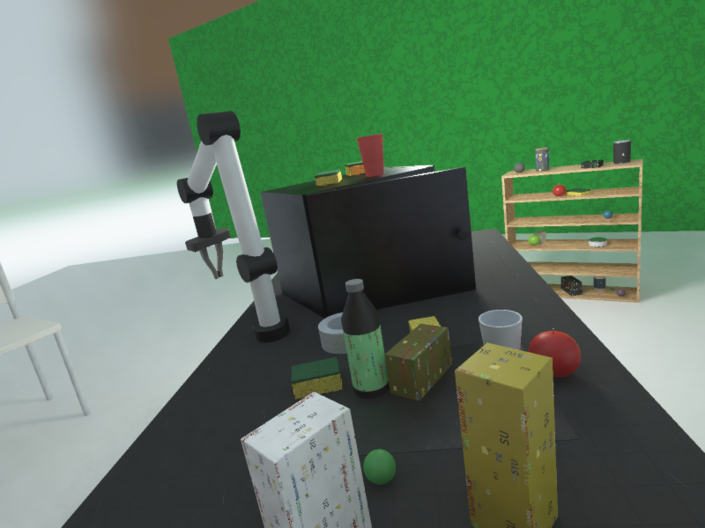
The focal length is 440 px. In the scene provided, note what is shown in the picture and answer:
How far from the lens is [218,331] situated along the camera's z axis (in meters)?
2.817

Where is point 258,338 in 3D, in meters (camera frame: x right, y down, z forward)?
(-0.228, 0.181, 1.075)

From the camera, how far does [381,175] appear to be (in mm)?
1220

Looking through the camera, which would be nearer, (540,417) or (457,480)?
(540,417)

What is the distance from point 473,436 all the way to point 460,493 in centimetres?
14.2

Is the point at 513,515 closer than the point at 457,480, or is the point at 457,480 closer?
the point at 513,515

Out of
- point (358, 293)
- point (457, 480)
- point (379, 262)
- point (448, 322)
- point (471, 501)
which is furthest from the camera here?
point (379, 262)

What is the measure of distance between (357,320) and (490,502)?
1.113ft

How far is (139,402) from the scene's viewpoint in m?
2.113

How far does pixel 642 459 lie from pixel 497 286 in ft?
2.143

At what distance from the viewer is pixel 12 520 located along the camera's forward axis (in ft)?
4.893

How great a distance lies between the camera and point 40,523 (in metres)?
1.459

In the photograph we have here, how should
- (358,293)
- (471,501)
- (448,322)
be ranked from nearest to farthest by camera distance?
(471,501) → (358,293) → (448,322)

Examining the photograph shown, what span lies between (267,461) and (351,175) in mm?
1043

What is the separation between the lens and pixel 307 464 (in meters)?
0.430

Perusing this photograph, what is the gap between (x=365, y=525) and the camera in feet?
1.639

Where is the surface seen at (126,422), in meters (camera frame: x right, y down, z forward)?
(-1.000, 0.704, 1.961)

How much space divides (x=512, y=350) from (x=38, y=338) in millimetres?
2086

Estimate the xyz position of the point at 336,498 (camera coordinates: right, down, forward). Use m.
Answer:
(-0.017, 0.245, 0.463)

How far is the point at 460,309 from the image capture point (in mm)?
1080

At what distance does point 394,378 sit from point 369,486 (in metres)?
0.208

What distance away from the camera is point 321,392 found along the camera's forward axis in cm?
81.4

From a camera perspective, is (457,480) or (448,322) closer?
(457,480)
